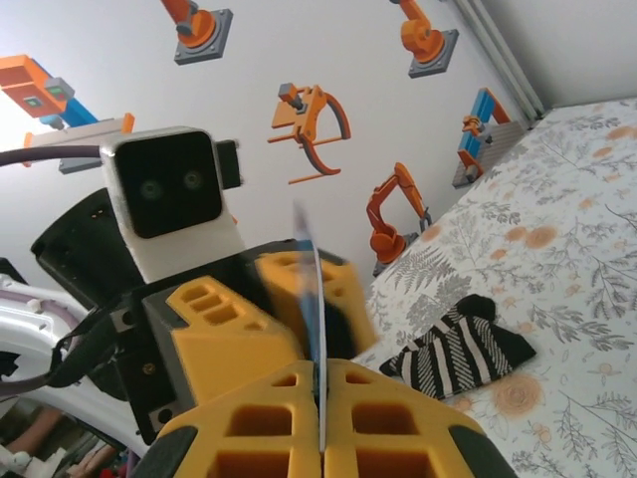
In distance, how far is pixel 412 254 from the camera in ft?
2.28

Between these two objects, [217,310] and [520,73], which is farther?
[520,73]

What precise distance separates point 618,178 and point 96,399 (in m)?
0.65

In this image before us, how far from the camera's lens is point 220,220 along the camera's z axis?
0.19m

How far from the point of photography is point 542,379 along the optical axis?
362 millimetres

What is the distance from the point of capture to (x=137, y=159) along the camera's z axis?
0.16 meters

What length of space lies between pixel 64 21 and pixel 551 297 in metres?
0.78

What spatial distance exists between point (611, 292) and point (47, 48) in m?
0.82

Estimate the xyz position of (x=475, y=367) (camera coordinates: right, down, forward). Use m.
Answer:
(0.165, 0.138, 0.414)

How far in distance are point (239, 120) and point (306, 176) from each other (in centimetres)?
15.5

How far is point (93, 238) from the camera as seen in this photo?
8.64 inches

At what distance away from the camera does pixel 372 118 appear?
0.74 m

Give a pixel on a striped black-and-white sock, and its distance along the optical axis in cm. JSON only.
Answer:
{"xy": [463, 353], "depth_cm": 43.3}

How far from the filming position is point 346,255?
0.79m

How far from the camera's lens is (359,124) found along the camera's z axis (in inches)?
29.08

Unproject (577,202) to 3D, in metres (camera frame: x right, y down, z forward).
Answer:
(0.332, -0.046, 0.500)

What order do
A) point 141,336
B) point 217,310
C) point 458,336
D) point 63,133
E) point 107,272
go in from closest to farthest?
point 217,310, point 141,336, point 107,272, point 458,336, point 63,133

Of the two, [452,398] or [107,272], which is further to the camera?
[452,398]
